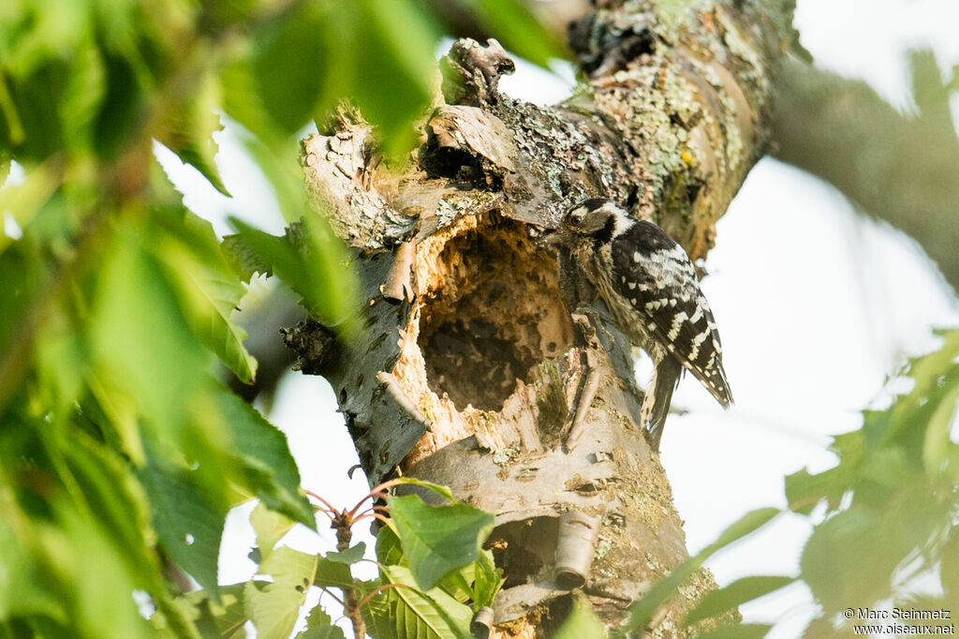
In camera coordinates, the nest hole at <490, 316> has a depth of 54.2 centimeters.
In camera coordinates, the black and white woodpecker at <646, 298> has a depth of 65.9 centimeters.
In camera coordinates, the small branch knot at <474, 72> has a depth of 53.1 centimeters.
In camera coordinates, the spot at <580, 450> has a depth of 46.1 centimeters.
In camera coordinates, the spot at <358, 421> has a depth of 47.0 centimeters.
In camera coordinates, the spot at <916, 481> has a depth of 32.2 centimeters.
